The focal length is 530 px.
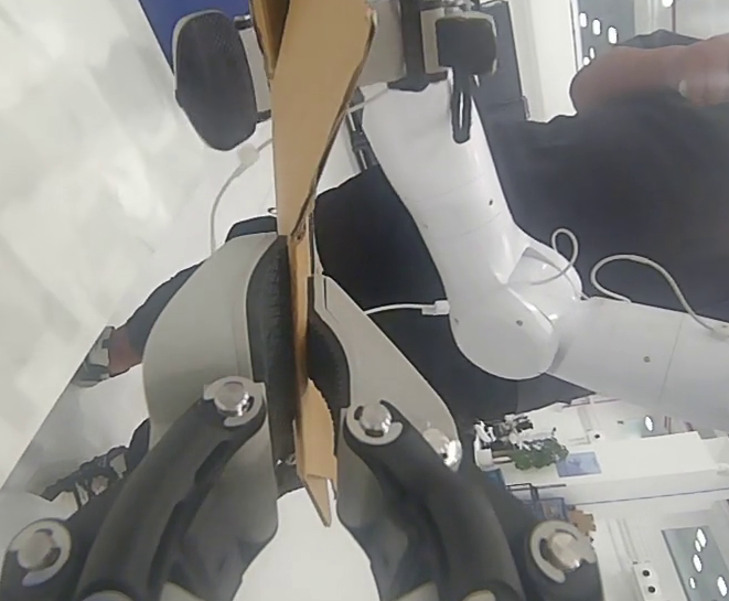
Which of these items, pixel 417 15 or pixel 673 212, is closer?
pixel 417 15

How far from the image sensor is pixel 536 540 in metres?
0.076

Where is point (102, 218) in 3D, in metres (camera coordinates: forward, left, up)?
(0.352, 0.184, 0.057)

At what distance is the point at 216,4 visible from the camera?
0.484m

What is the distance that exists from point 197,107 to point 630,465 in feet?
24.250

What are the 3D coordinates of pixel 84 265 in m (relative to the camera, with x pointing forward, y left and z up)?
(0.326, 0.182, 0.023)

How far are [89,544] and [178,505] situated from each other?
0.013 metres

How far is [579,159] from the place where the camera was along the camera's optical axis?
697mm

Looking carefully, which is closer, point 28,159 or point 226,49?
point 226,49

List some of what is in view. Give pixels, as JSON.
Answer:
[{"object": "cardboard", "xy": [307, 168]}]

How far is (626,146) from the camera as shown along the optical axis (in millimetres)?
688

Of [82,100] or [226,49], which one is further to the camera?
[82,100]

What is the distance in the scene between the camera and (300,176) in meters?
0.110

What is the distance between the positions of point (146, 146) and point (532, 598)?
1.452 ft

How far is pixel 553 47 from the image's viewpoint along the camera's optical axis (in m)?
6.843

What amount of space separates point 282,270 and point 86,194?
28.0 centimetres

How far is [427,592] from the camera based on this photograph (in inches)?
2.70

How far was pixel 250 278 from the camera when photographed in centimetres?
11.6
